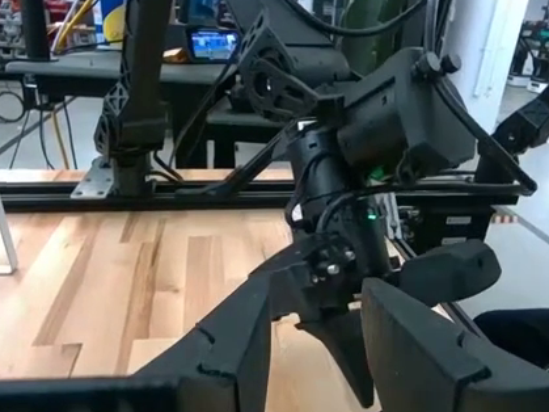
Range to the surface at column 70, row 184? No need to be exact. From the lens, the surface at column 70, row 184 is about 66 centimetres away.
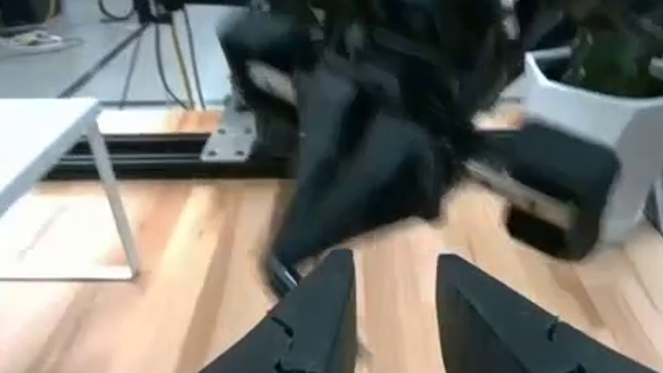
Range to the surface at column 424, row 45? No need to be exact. From the lens, the surface at column 424, row 45 is about 21 centimetres away.
